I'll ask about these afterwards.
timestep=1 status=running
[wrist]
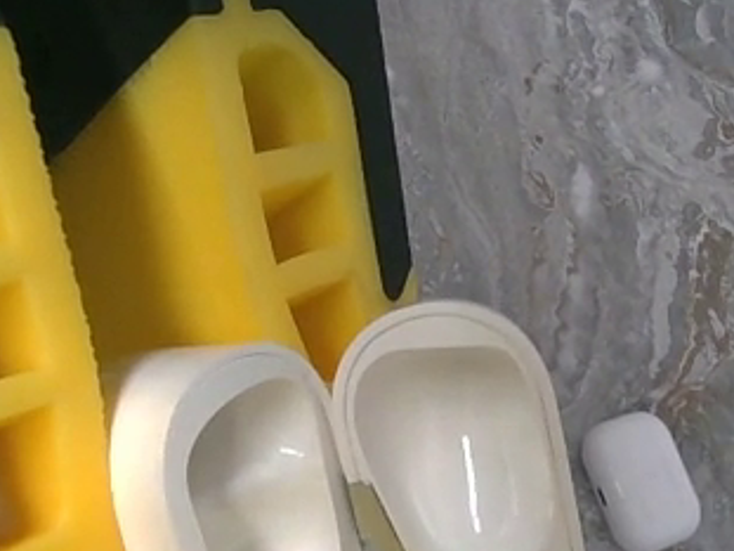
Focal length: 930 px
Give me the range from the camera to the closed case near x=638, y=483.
roughly 15.4 inches
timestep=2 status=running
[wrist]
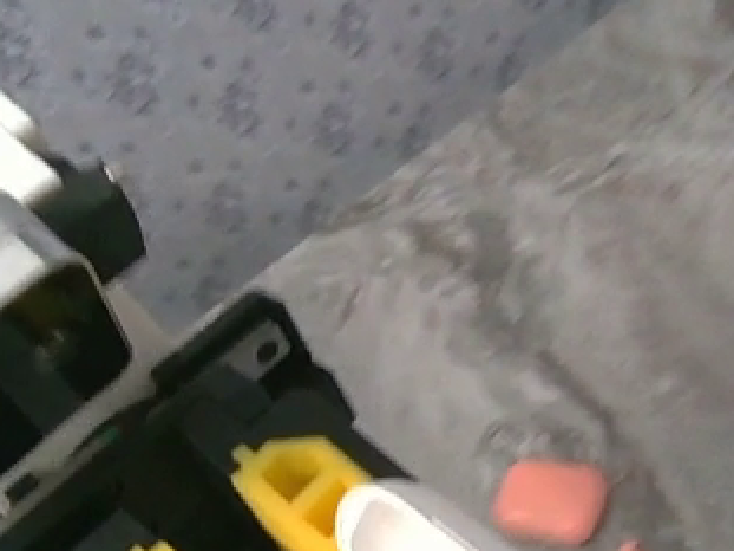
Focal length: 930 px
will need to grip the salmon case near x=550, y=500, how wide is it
roughly 2.3 inches
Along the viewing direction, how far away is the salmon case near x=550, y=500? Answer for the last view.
roughly 19.0 inches
